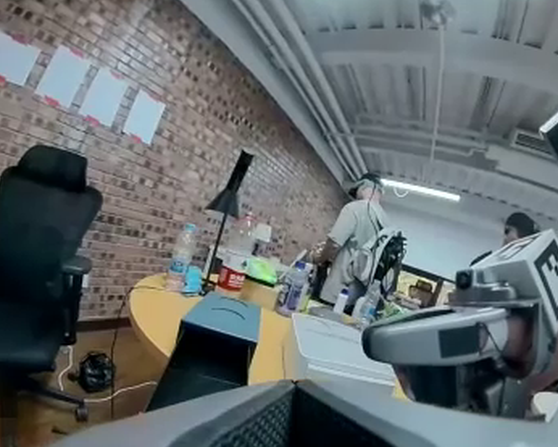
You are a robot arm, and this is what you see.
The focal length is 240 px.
box in frame ... yes
3D distance between the spot at (x=181, y=42) and the spot at (x=112, y=194) ... 1.14 meters
